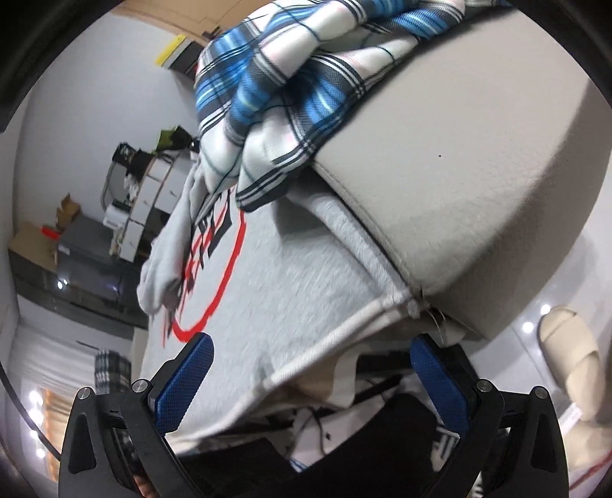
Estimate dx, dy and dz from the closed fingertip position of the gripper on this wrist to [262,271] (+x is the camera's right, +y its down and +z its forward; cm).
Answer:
(-4.1, -3.3, 4.7)

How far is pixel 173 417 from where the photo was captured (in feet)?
0.200

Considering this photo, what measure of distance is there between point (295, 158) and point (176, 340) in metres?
0.319

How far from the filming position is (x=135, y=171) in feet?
3.883

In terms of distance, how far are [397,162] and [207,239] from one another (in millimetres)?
293

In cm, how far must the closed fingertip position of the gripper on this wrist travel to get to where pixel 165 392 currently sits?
8.7

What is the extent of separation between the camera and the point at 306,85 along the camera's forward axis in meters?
0.078

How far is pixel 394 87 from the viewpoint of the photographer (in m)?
0.067

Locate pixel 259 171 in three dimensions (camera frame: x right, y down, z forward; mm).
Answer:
(-24, -41, 93)

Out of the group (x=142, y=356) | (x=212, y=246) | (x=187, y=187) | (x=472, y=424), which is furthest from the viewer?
(x=142, y=356)

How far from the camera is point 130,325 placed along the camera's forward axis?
6.541ft

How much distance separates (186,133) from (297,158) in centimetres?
175.4

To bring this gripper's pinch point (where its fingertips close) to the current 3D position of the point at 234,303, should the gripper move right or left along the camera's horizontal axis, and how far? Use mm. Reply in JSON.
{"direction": "left", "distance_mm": 71}

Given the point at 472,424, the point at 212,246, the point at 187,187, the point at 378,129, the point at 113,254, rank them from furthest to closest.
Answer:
the point at 113,254
the point at 187,187
the point at 212,246
the point at 378,129
the point at 472,424

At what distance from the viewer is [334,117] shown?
0.247 feet

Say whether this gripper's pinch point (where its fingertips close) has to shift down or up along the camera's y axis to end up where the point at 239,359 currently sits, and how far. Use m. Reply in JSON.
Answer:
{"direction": "down", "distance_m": 0.035}

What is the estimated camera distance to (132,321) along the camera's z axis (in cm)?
197.4

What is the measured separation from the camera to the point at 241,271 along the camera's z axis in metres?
0.202

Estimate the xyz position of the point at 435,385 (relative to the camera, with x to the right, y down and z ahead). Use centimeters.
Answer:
(4.9, 4.9, 7.7)

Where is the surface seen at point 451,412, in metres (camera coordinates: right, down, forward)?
(0.049, 0.052, 0.061)

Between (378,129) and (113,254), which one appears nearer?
(378,129)

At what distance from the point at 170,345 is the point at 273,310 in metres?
0.275

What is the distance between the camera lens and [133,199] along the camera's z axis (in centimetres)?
128.0

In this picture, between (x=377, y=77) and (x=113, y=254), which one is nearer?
(x=377, y=77)

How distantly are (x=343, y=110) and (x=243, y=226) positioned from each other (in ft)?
0.576

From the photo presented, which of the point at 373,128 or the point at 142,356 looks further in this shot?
the point at 142,356

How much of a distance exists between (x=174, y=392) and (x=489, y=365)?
0.476 metres
